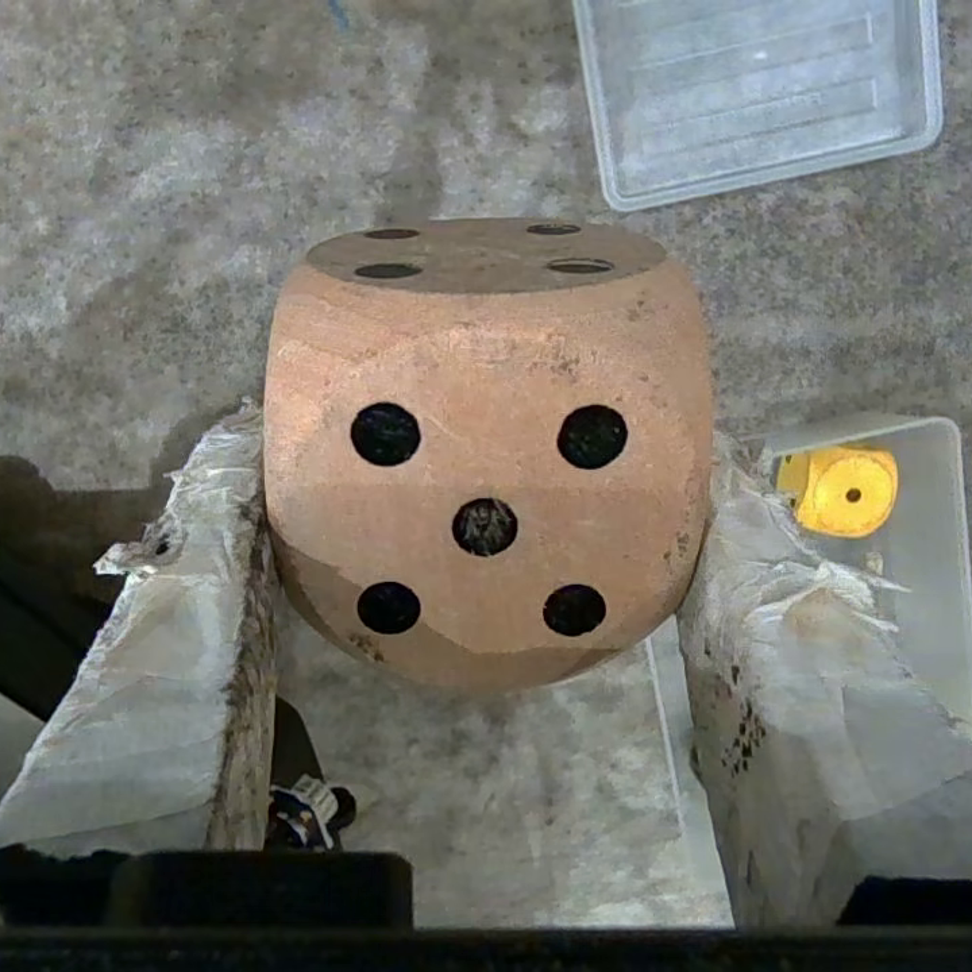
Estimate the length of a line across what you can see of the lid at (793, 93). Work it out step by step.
Actual span ~ 19.1 cm
Edge pixels: (589, 106), (941, 84)
Span in the image = sqrt((941 - 589)**2 + (106 - 84)**2) = 353 px
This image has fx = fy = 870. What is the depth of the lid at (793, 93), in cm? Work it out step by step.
Distance from the camera = focal length * actual span / span in the image = 870 * 19.1 / 353 = 47.1 cm
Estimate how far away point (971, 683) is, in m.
0.499
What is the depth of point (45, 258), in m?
0.532
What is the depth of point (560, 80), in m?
0.487
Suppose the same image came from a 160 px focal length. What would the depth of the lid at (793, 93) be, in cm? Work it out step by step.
Distance from the camera = focal length * actual span / span in the image = 160 * 19.1 / 353 = 8.7 cm
